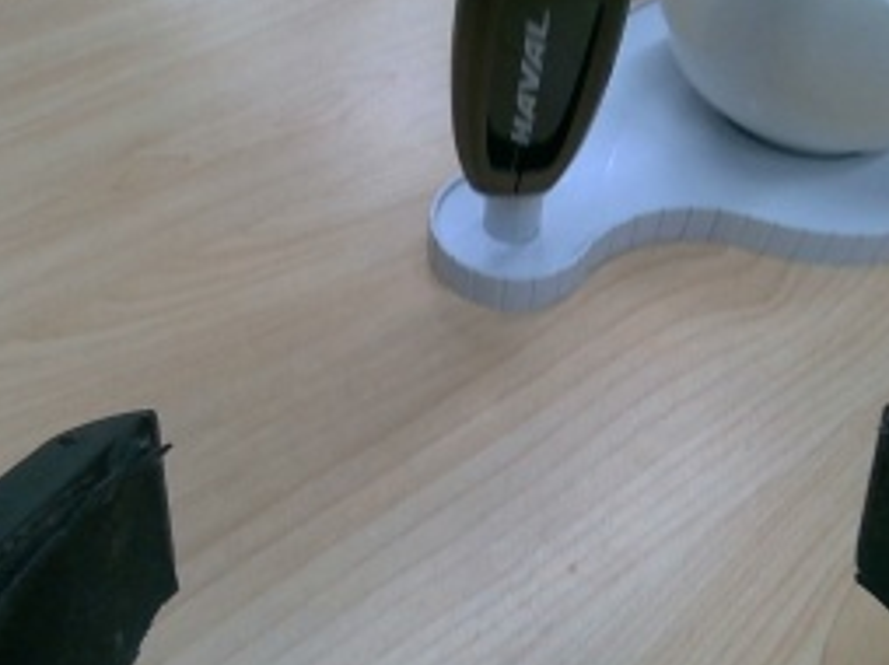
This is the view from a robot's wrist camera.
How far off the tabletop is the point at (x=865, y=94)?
It's 5.9 cm up.
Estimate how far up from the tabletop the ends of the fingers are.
The drop is 10.4 cm.
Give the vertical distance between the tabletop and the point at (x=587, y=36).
Its height is 9.7 cm.
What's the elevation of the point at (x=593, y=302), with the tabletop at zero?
It's 0.0 cm up.
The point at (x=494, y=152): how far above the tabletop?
Its height is 6.5 cm.
